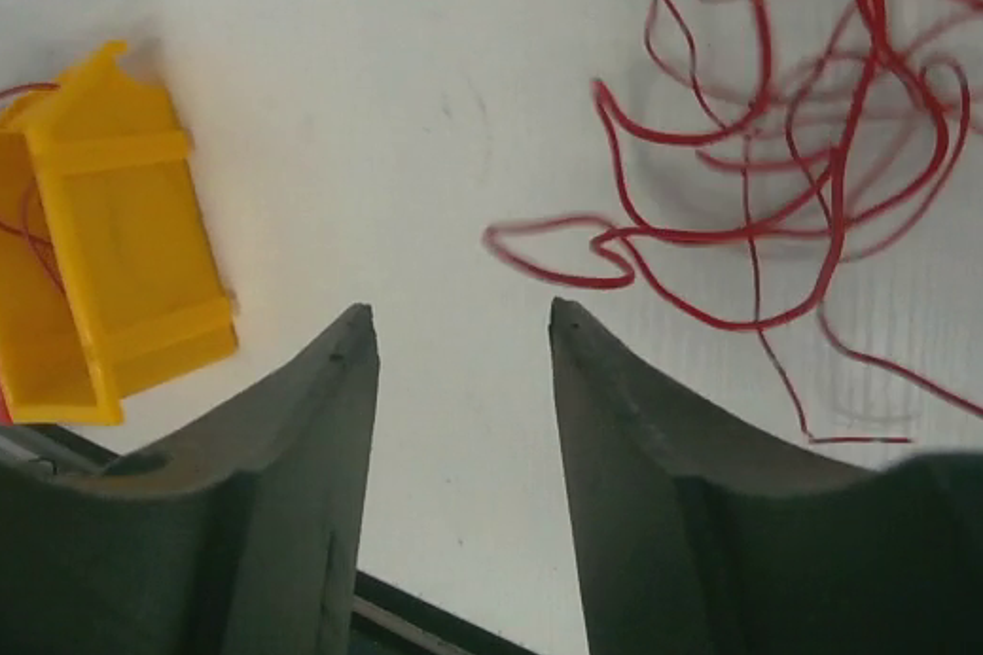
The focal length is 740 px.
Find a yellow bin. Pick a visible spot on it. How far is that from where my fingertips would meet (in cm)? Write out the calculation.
Where the fingertips would meet: at (463, 315), depth ≈ 14.9 cm
Yellow bin: at (141, 311), depth ≈ 35.3 cm
Forward = object depth - fingertip depth = 35.3 - 14.9 = 20.4 cm
Right of the fingertips ≈ -15.6 cm
Down from the fingertips ≈ 2.2 cm
Straight-line distance = √(forward² + right² + down²) = √(20.4² + (-15.6)² + 2.2²) = 25.8 cm
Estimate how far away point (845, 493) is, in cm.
3.8
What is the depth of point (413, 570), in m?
0.35
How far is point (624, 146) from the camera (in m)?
0.25
